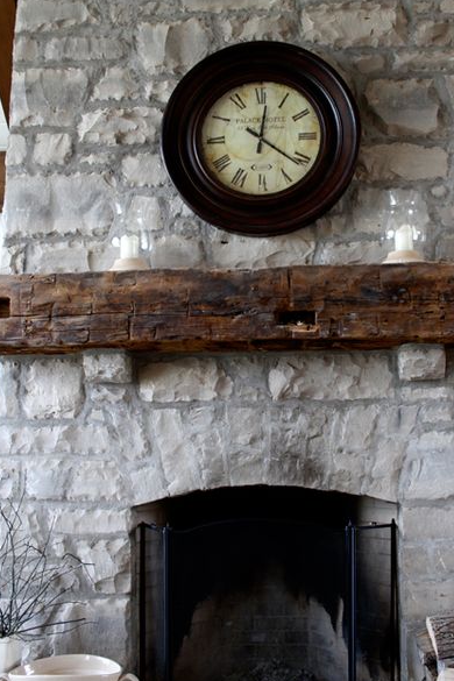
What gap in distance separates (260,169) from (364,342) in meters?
0.69

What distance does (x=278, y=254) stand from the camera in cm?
291

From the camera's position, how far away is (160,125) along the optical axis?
2988mm

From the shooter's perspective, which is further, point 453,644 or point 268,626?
point 268,626

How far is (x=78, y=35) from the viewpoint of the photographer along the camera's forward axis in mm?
3074

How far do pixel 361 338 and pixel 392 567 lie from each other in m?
0.78

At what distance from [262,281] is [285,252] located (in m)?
0.30

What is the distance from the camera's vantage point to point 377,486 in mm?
2802

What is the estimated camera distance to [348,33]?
2.99 metres

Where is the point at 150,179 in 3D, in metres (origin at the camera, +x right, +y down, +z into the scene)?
(-0.26, -0.54, 2.98)

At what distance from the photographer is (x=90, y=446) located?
2879 millimetres

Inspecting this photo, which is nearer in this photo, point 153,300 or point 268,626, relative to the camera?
point 153,300

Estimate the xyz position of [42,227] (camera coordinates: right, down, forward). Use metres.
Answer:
(-0.62, -0.38, 2.99)

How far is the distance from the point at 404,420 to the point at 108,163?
130 centimetres

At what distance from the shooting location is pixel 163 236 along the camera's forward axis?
2946mm

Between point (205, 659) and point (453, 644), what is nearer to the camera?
point (453, 644)

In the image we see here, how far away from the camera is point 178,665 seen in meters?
3.06

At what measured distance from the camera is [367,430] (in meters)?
2.81

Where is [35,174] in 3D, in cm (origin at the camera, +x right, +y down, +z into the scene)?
(-65, -56, 302)

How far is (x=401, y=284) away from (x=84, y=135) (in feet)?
3.95

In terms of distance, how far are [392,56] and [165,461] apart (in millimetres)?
1555
